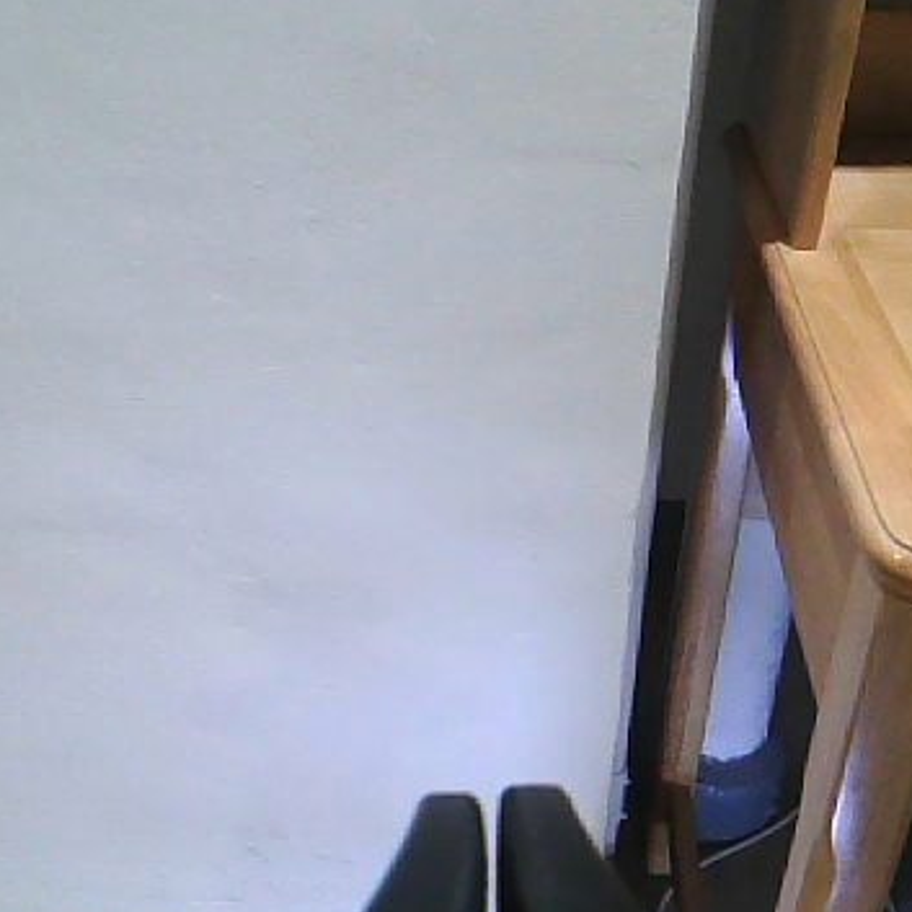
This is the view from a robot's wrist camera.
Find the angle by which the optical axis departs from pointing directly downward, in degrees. 59
